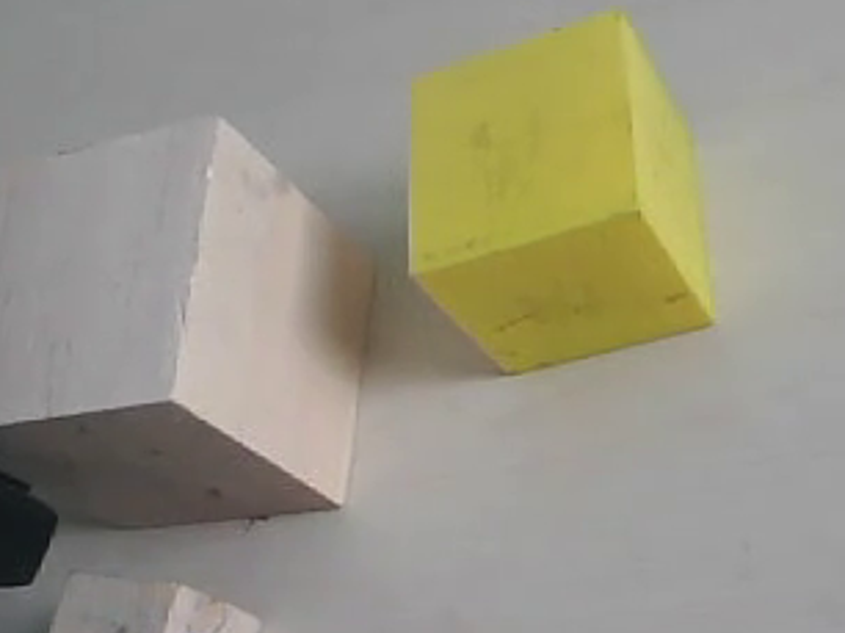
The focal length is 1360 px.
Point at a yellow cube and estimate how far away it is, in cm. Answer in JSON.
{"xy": [553, 161], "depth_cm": 32.6}
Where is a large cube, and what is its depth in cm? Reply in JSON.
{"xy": [161, 313], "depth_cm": 33.2}
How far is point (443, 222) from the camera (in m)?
0.334
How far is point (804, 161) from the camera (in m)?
0.369
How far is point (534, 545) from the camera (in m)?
0.361
